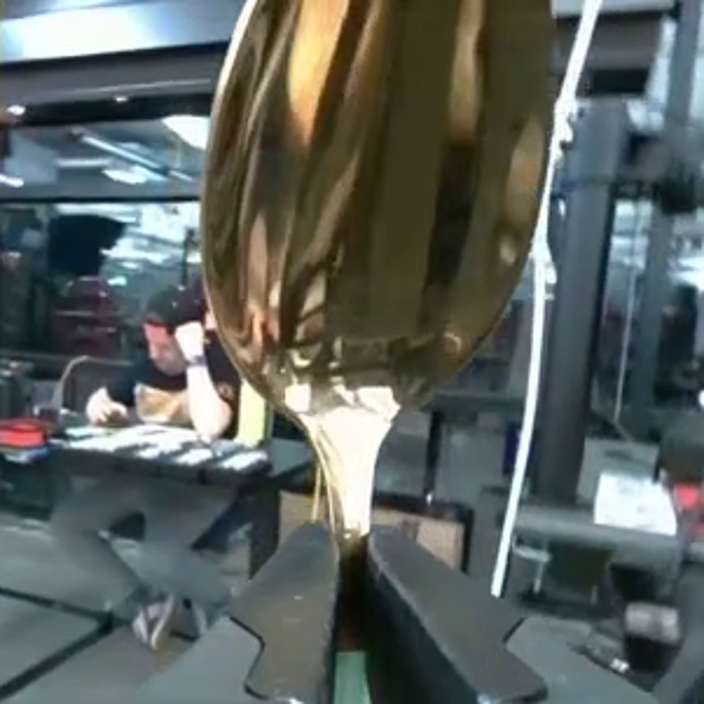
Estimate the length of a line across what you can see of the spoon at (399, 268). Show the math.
Physical span ≈ 4.6 cm
Edges: (202, 245), (518, 282)
Span in the image = √((518 − 202)² + (282 − 245)²) = 318 px
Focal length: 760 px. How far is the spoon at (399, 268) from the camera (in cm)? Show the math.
Depth = focal length × physical span ÷ span in the image = 760 × 4.6 ÷ 318 = 11.0 cm
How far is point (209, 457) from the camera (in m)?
2.055
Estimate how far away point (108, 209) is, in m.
3.653
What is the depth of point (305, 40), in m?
0.096
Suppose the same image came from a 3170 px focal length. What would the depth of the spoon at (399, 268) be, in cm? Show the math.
Depth = focal length × physical span ÷ span in the image = 3170 × 4.6 ÷ 318 = 45.9 cm
